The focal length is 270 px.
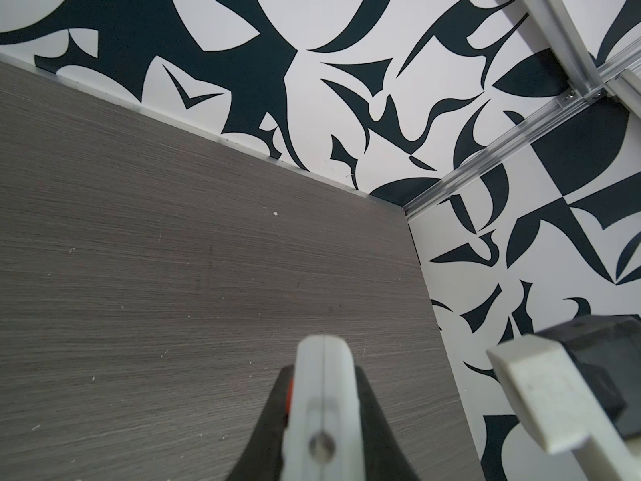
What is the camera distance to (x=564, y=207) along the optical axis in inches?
19.91

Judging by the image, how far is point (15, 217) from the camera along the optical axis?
266 millimetres

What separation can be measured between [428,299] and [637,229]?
13.91 inches

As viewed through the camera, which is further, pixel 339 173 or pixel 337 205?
pixel 339 173

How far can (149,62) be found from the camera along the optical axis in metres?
0.37

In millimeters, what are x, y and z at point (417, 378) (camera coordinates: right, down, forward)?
(177, 234, 498)

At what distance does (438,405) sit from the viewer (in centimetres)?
50.0

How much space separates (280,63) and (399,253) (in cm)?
44.3

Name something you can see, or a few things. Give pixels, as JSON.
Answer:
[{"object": "remote", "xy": [323, 416]}]

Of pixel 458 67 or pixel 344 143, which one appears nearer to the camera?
pixel 458 67

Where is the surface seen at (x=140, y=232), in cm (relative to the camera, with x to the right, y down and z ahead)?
(-22.0, -1.0, 32.6)

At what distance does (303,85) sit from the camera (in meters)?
0.43

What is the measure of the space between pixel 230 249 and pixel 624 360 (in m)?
0.38

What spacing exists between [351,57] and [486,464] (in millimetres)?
752

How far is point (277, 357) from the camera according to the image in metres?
0.36

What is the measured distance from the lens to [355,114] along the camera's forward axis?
49.5cm

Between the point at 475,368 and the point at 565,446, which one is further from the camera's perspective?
the point at 475,368

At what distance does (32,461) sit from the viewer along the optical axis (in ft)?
0.71
